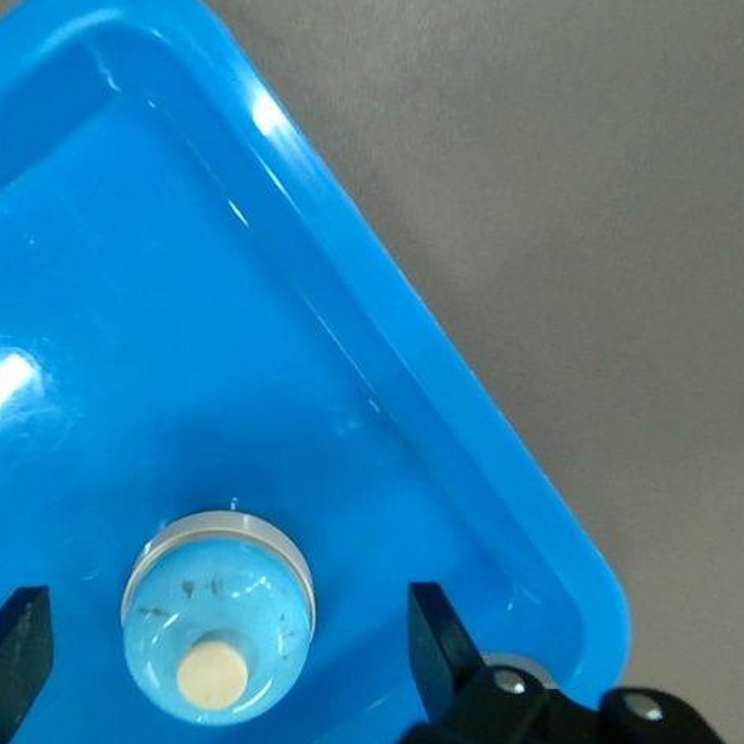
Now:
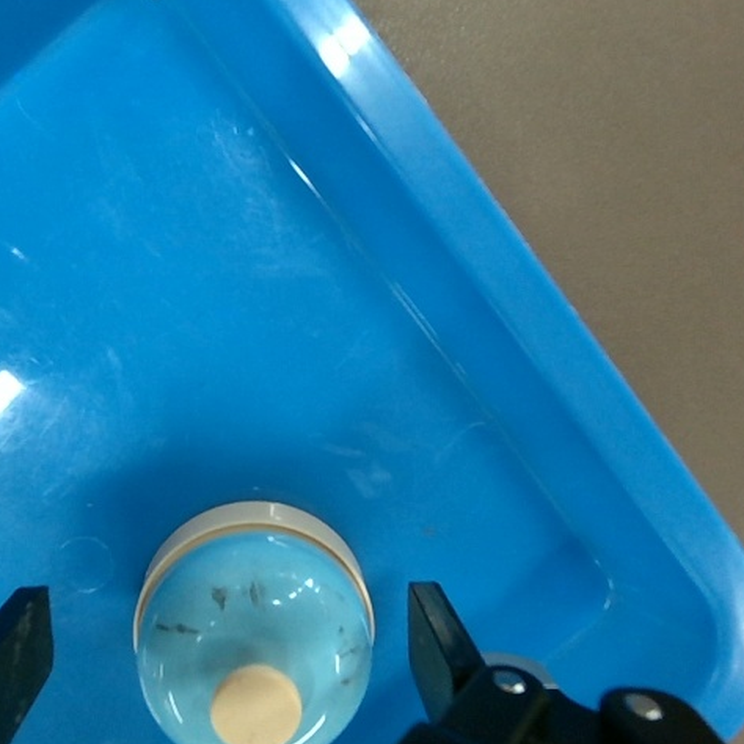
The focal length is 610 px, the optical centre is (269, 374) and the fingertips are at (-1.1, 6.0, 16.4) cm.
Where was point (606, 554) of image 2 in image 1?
[508, 562]
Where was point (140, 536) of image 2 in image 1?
[130, 535]
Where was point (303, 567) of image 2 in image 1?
[255, 566]
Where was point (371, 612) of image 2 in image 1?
[313, 604]
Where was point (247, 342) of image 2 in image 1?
[216, 379]
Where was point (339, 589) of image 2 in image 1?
[284, 585]
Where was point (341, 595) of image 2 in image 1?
[285, 590]
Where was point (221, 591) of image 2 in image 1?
[189, 583]
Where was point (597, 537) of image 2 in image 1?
[499, 548]
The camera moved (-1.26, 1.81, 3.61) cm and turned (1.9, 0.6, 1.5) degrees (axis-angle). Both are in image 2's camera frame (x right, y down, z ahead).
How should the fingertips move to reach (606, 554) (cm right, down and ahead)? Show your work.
Same point in image 1: (508, 562)
Lens distortion: small
With the camera's turn undone = (508, 562) rotated by (-1.9, -0.6, -1.5) degrees = (508, 577)
Disparity in x = 508 - 606 = -98 px
Pixels from centre = 508 - 269 = 239 px
Depth = (focal length · move right - pixels from centre · move ahead) / disparity = (610 · (-1.26) - 239 · 3.61) / (-98) = (-768.6 - 862.79) / (-98) = -1631.39 / (-98) = 16.6 cm
Right of the camera ≈ 9.3 cm
Down from the camera ≈ 5.0 cm
From the fingertips = (right, down, depth) - fingertips = (9.3, 5.0, 16.6) - (-1.1, 6.0, 16.4) = (10.4, -1.0, 0.2) cm
If I closed now, would that point be between the fingertips? no
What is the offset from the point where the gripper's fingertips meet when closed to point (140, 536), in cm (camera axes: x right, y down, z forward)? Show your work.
Same point in image 1: (130, 535)
Lens distortion: small
With the camera's turn undone = (130, 535) rotated by (-1.9, -0.6, -1.5) degrees = (126, 561)
Disparity in y = 561 - 536 = 25 px
Pixels from centre = 561 - 374 = 187 px
Depth = (focal length · move down - pixels from centre · move ahead) / disparity = (610 · 1.81 - 187 · 3.61) / 25 = (1104.1 - 675.07) / 25 = 429.03 / 25 = 17.2 cm
Right of the camera = (x - centre x) · depth / focal length = (140 - 269) · 17.2 / 610 = -3.6 cm
Down from the camera = (y - centre y) · depth / focal length = (536 - 374) · 17.2 / 610 = 4.6 cm
From the fingertips = (right, down, depth) - fingertips = (-3.6, 4.6, 17.2) - (-1.1, 6.0, 16.4) = (-2.5, -1.4, 0.8) cm
If I closed now, would that point be between the fingertips? maybe
